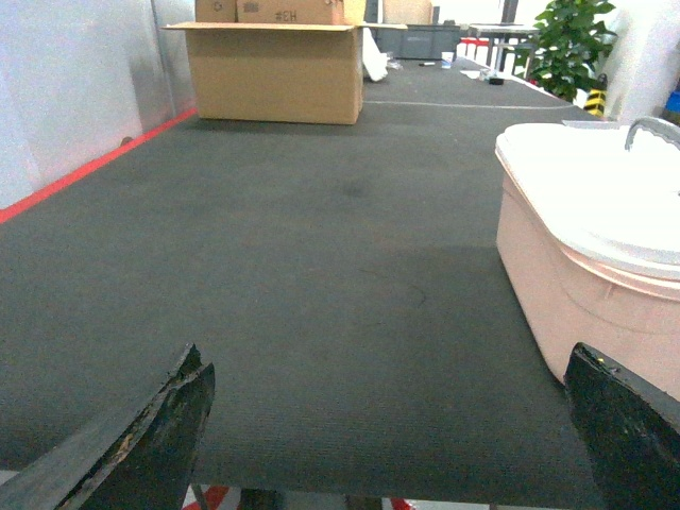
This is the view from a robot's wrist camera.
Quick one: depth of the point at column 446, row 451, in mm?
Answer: 335 millimeters.
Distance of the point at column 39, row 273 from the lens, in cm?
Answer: 53.2 centimeters.
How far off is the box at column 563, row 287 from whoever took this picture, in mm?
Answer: 336 millimeters.
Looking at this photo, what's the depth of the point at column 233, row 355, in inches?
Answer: 16.2 inches.
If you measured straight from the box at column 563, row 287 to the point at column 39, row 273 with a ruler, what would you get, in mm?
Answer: 588 millimeters.
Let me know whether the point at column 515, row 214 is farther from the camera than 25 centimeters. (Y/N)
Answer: Y.
